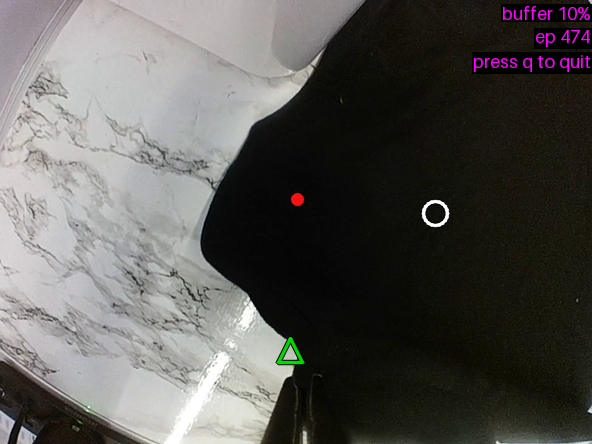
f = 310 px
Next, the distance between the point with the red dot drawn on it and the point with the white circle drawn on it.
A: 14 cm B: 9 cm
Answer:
B
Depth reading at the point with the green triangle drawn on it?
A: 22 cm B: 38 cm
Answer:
A
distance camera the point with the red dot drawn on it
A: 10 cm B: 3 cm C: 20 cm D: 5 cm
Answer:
C
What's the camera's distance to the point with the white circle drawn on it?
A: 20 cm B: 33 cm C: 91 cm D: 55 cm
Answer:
A
